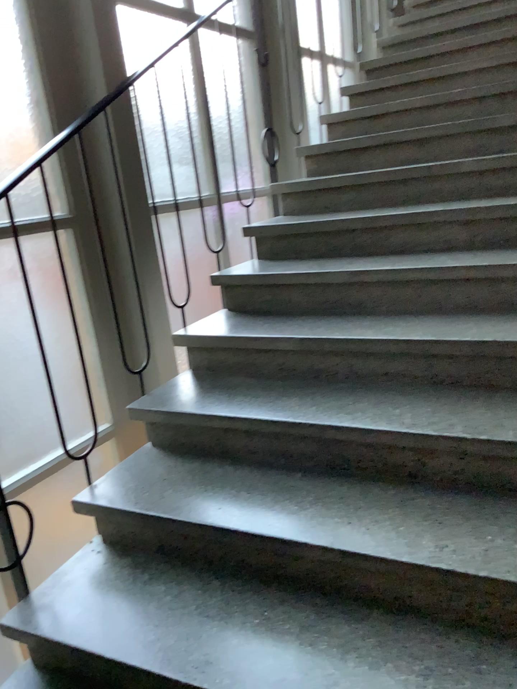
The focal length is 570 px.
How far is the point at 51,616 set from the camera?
4.62 feet

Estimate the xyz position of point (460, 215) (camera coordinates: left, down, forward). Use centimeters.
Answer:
(-77, -46, 217)

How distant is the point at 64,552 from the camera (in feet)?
6.84

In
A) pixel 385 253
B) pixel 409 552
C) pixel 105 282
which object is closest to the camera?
pixel 409 552

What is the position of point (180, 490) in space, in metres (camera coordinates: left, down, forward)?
(0.22, 0.44, 1.63)

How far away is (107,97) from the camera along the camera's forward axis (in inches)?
83.6

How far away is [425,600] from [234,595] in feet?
1.49

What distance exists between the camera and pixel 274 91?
279 cm

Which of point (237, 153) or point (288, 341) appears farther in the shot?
point (237, 153)

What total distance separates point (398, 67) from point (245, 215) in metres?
1.41

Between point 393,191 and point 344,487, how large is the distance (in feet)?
4.92

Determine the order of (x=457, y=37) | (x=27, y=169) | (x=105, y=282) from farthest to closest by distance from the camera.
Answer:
1. (x=457, y=37)
2. (x=105, y=282)
3. (x=27, y=169)

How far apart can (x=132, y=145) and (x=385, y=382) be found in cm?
134

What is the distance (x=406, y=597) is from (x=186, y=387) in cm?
99

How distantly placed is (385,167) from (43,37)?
1549 mm

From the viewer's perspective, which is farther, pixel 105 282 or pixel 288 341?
pixel 105 282

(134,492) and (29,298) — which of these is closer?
(134,492)

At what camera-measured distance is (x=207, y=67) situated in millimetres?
2471

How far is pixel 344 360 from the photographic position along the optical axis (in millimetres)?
1872

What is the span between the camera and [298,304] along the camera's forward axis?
2219 mm

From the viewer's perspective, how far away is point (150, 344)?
7.97ft

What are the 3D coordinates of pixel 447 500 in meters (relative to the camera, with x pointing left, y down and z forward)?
(-0.47, 0.41, 1.42)

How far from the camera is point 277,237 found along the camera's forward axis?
8.09 feet
